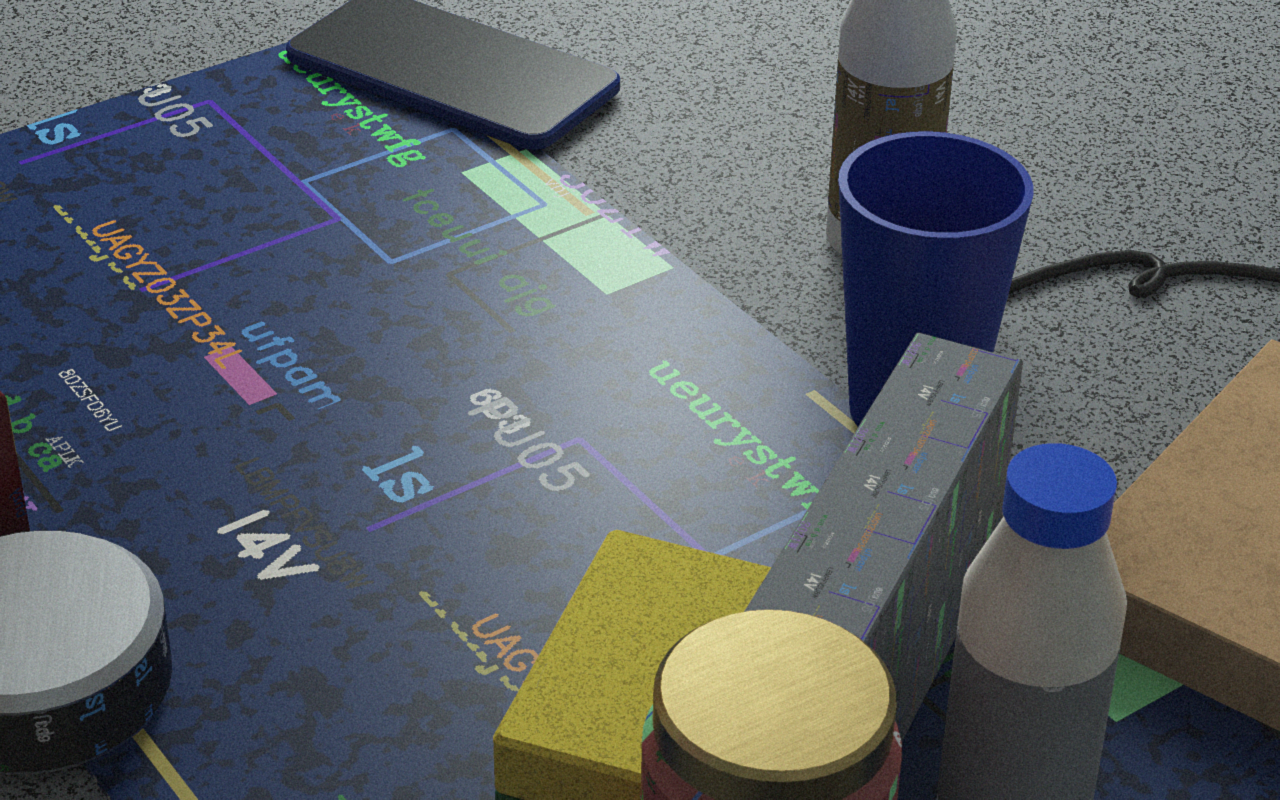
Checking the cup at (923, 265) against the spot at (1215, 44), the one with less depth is the cup at (923, 265).
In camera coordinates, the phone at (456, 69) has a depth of 1131mm.
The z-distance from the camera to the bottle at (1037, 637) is 708mm.
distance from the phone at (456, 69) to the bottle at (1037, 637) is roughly 512mm
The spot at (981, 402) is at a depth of 817mm.
